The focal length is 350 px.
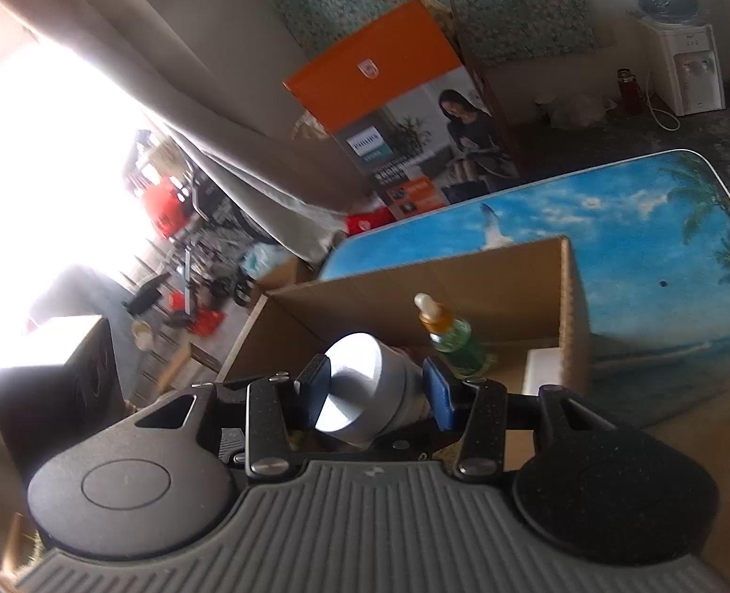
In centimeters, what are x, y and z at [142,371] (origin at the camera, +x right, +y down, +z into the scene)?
(-150.6, 52.0, 202.2)

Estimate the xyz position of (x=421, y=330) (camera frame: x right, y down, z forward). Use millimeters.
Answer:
(54, 33, 335)

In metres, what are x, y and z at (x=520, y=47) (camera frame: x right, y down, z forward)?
(0.645, -1.029, 1.097)

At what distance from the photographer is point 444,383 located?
0.356 feet

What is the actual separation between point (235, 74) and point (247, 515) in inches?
58.46

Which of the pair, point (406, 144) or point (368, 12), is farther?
point (368, 12)

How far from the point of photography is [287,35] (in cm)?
133.8

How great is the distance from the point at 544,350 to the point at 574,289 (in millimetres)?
80

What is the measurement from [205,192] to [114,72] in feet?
2.761

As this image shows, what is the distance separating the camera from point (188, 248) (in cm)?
167.5

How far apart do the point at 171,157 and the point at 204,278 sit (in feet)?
3.277

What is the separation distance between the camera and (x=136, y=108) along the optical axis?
1.031 meters

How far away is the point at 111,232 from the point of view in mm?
1888

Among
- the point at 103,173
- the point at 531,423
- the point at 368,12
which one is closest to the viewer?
the point at 531,423

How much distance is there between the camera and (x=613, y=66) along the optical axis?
96.1cm

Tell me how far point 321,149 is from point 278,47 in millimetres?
566

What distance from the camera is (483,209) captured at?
44.2cm

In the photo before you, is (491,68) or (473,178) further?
(491,68)

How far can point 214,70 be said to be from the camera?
105.1 cm

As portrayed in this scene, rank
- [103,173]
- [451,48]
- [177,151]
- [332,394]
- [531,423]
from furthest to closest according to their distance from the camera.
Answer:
[177,151] > [103,173] > [451,48] > [332,394] > [531,423]

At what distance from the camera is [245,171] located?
1.216 meters

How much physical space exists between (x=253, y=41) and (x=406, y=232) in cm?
131.7

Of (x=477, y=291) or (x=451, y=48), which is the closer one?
(x=477, y=291)
